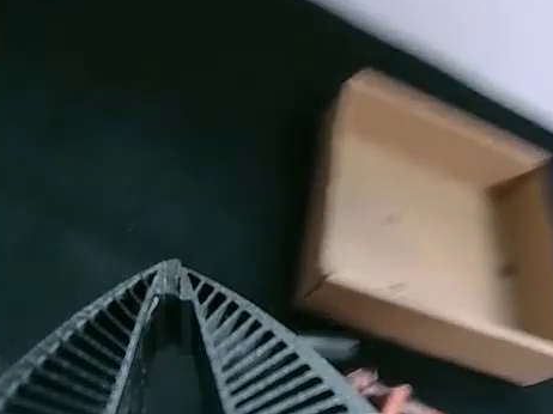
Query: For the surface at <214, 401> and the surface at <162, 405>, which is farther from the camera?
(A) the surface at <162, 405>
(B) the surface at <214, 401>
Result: A
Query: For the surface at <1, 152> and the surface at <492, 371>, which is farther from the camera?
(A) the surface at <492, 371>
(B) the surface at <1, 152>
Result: A
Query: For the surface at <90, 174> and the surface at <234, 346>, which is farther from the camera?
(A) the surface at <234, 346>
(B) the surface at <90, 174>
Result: B
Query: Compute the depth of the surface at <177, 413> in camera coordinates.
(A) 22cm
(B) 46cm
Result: A
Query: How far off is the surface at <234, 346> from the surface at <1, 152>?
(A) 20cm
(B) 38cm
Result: A
